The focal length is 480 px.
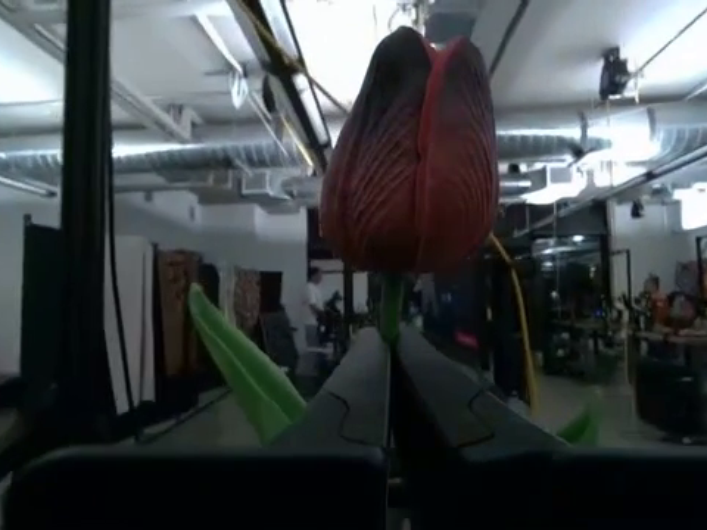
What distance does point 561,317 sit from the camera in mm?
5498

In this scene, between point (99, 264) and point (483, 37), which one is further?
point (483, 37)

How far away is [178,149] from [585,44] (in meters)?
3.515

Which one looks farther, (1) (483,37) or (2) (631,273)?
(2) (631,273)

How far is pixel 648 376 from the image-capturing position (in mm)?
4169

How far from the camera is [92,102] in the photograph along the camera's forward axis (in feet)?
1.639

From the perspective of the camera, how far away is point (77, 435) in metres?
0.464

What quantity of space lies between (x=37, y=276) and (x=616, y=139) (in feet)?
15.588

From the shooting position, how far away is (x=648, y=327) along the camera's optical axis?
4.697m

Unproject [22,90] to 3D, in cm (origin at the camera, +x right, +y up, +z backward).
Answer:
(-279.4, 147.2, -394.8)

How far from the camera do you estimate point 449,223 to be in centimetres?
9.8

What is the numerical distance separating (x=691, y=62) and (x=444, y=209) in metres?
4.699

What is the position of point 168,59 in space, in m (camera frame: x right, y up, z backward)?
(-1.393, 1.544, -3.554)

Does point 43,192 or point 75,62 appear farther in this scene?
point 43,192

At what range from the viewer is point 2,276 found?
15.012ft

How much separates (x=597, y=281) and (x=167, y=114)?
483.6cm

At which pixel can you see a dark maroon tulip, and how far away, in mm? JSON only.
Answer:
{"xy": [417, 140], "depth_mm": 95}

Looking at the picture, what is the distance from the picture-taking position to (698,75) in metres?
3.885
